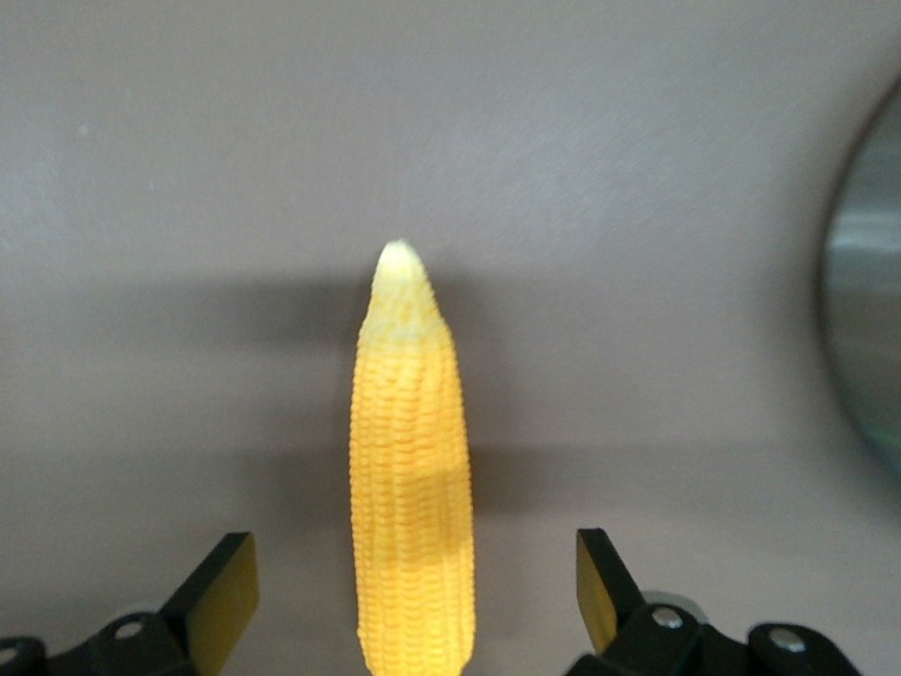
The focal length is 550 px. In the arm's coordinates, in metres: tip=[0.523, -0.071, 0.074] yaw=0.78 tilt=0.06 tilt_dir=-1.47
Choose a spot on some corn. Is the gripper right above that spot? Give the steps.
Corn: at (411, 496)
Spot straight below the gripper: (426, 491)
Error right in the image ≈ -0.006 m
Error up in the image ≈ -0.001 m
Image right, in the arm's axes = (cos(yaw), sin(yaw)) = (cos(0.78), sin(0.78)) = (0.711, 0.703)
Image up, in the arm's axes = (-sin(yaw), cos(yaw)) = (-0.703, 0.711)
Move = error right · image right + error up · image up = -0.006 · (0.711, 0.703) + (-0.001) · (-0.703, 0.711) = (-0.004, -0.005) m
Target = tip + move = (0.523, -0.071) + (-0.004, -0.005) = (0.519, -0.076) m
Length of the move = √((-0.004)² + (-0.005)²) = 0.006 m
Lined up (within 0.02 m)? 0.006 < 0.02, so yes
